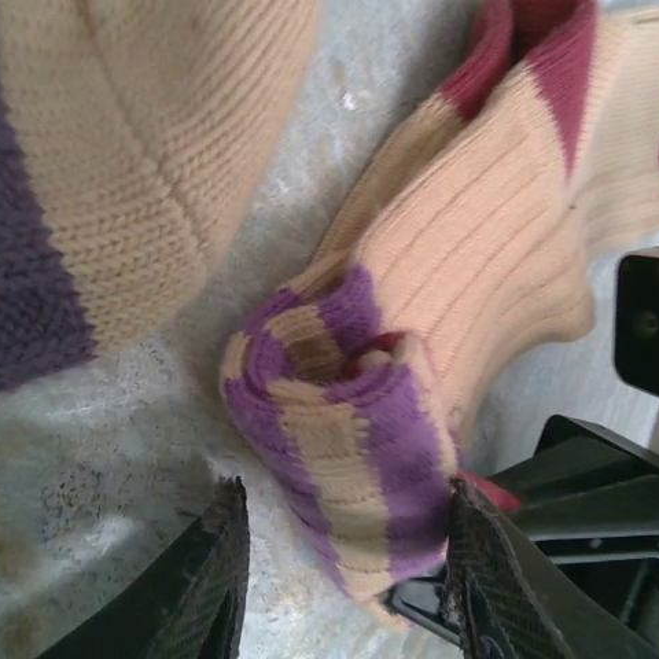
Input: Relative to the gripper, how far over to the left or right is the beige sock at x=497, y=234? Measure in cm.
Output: The left/right displacement of the beige sock at x=497, y=234 relative to the tool tip is 3 cm right.
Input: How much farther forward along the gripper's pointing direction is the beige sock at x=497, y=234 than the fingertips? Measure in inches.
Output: The gripper's remaining advance to be level with the beige sock at x=497, y=234 is 2 in.
